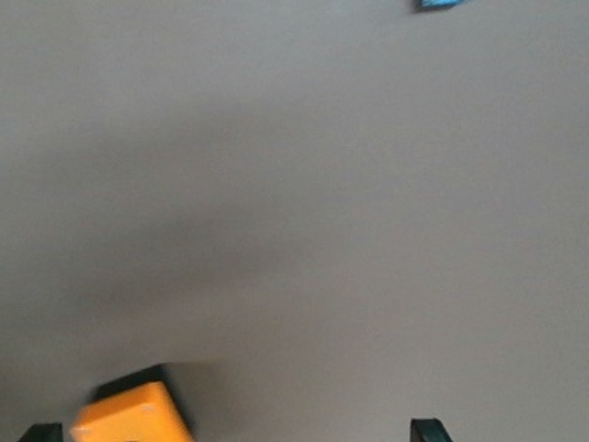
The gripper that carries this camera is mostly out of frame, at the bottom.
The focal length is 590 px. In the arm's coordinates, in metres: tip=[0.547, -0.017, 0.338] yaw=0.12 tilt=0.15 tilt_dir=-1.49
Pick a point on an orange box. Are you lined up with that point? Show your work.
Orange box: pixel (131, 435)
Where the gripper would land: (260, 179)
Gap right in the picture ≈ -0.110 m
Gap up in the picture ≈ -0.201 m
Picture right, in the arm's axes = (cos(yaw), sin(yaw)) = (cos(0.12), sin(0.12)) = (0.993, 0.120)
Picture up, in the arm's axes = (-sin(yaw), cos(yaw)) = (-0.120, 0.993)
Move = gap right × picture right + gap up × picture up = -0.110 × (0.993, 0.120) + (-0.201) × (-0.120, 0.993) = (-0.085, -0.213) m
Target = tip + move = (0.547, -0.017) + (-0.085, -0.213) = (0.462, -0.230) m
Length of the move = √((-0.085)² + (-0.213)²) = 0.229 m
Lined up (within 0.02 m)? 0.229 ≥ 0.02, so no
